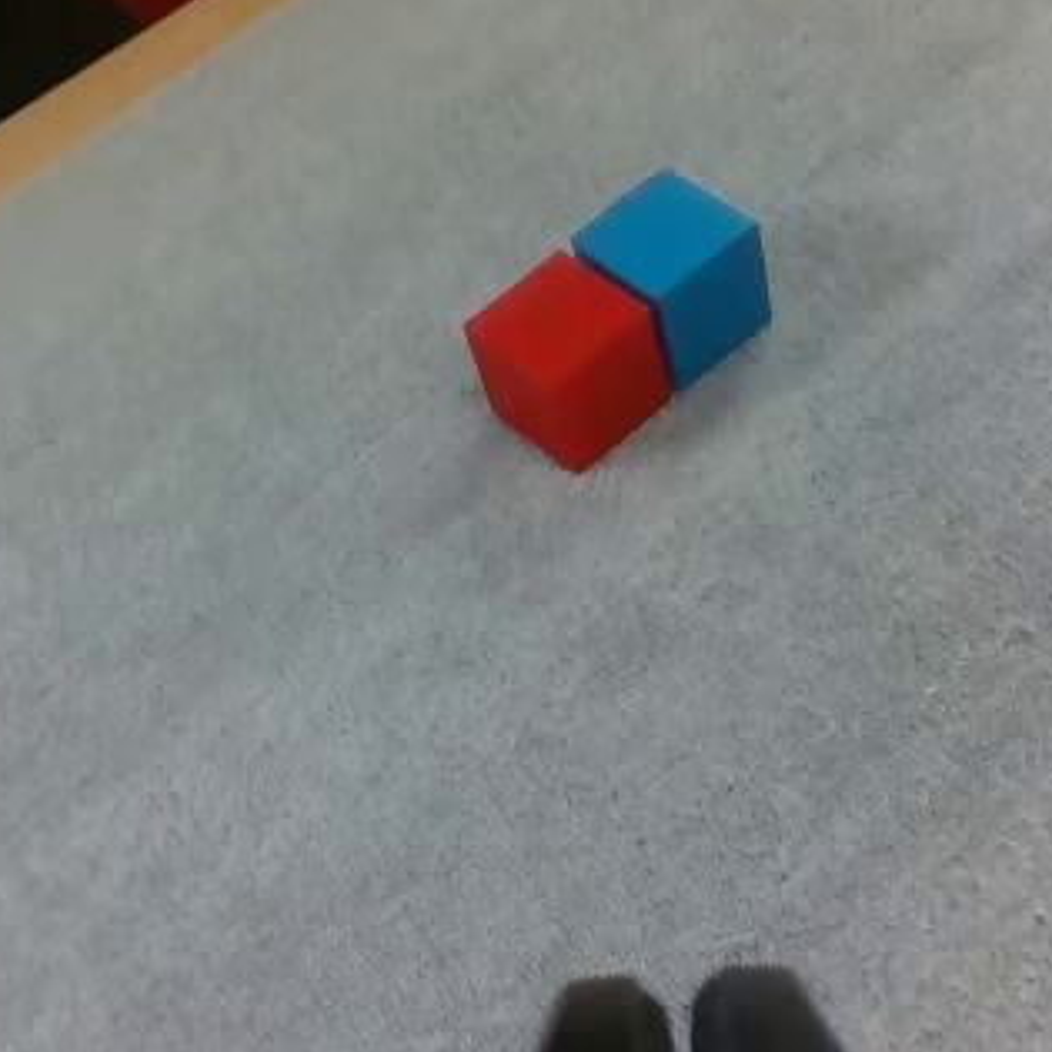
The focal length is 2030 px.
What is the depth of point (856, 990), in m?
0.46
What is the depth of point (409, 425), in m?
0.59
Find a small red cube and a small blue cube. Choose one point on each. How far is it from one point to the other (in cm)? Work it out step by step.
Small red cube: pixel (566, 345), depth ≈ 54.9 cm
Small blue cube: pixel (679, 245), depth ≈ 56.4 cm
Offset in the image plane ≈ 4.3 cm
Depth offset = 56.4 − 54.9 = 1.5 cm
Total distance = √(offset in the image plane² + depth offset²) = √(4.3² + 1.5²) = 4.6 cm
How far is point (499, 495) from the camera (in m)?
0.57
